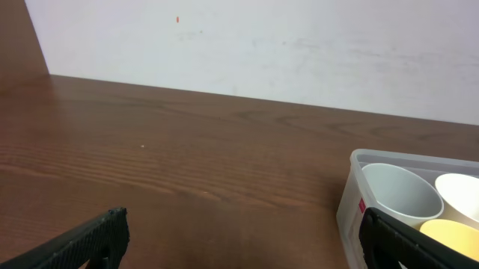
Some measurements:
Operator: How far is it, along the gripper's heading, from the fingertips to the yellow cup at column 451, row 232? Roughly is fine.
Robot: about 8 centimetres
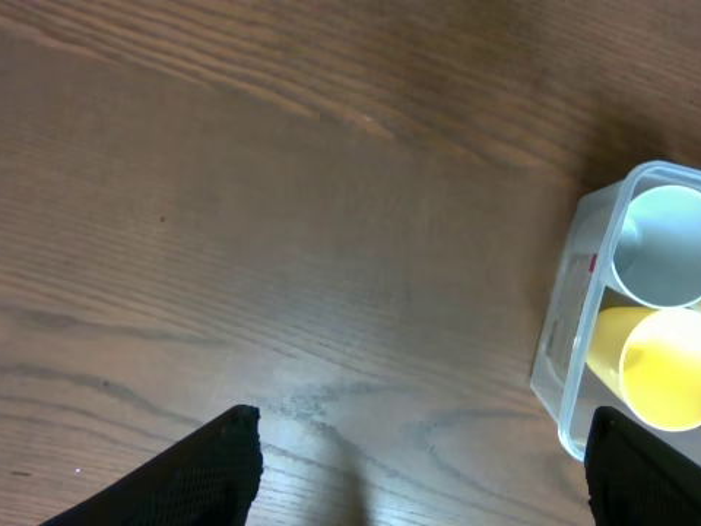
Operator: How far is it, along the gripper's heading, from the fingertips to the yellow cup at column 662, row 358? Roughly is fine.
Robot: about 19 centimetres
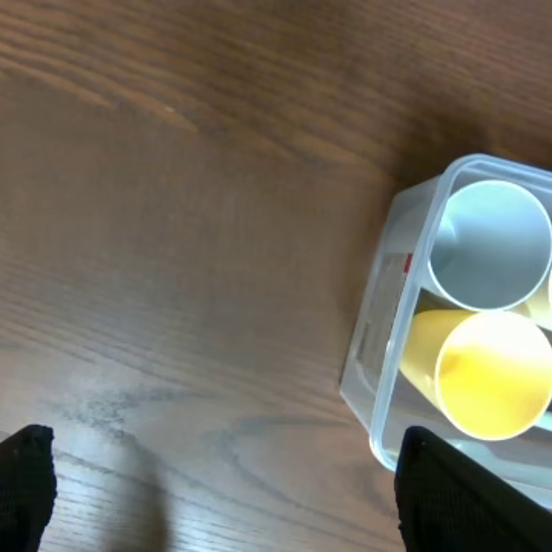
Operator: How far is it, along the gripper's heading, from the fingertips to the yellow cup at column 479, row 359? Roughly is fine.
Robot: about 20 centimetres
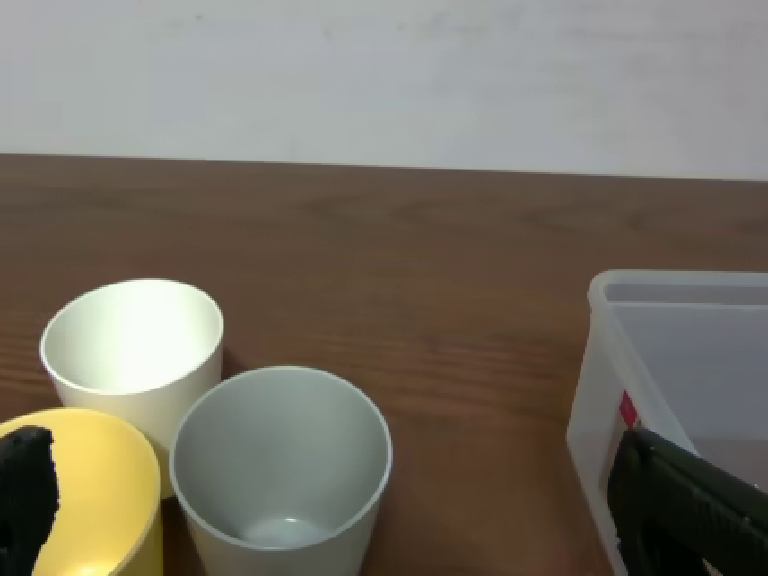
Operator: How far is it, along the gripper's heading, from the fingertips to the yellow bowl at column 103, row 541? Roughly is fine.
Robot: about 9 centimetres
